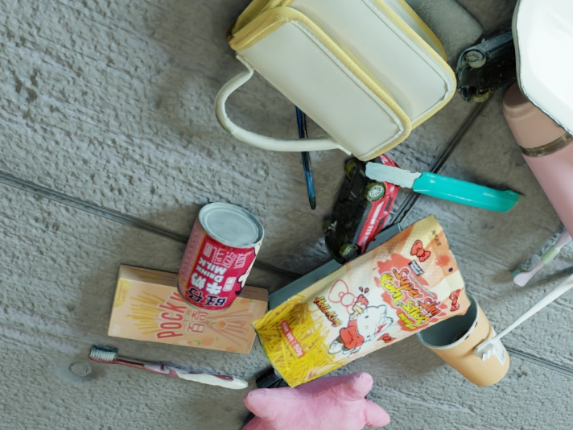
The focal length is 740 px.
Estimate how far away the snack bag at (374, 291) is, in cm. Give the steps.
Opposite edges: (261, 346), (455, 260)
Physical size: about 21.4 cm
Size in pixels = sqrt((455 - 261)^2 + (346 - 260)^2) = 212 px
Depth = focal length * physical size / size in pixels = 740 * 21.4 / 212 = 74.7 cm
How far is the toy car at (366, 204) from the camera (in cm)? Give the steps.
Opposite edges: (366, 163), (331, 254)
Physical size: about 9.6 cm
Size in pixels = sqrt((366 - 331)^2 + (254 - 163)^2) = 97 px
Depth = focal length * physical size / size in pixels = 740 * 9.6 / 97 = 73.2 cm
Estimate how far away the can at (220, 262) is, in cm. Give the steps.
Opposite edges: (238, 206), (197, 307)
Physical size: about 10.8 cm
Size in pixels = sqrt((238 - 197)^2 + (307 - 206)^2) = 109 px
Depth = focal length * physical size / size in pixels = 740 * 10.8 / 109 = 73.3 cm
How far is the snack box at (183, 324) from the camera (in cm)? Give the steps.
Opposite edges: (114, 289), (263, 313)
Physical size: about 16.3 cm
Size in pixels = sqrt((263 - 114)^2 + (313 - 289)^2) = 151 px
Depth = focal length * physical size / size in pixels = 740 * 16.3 / 151 = 79.9 cm
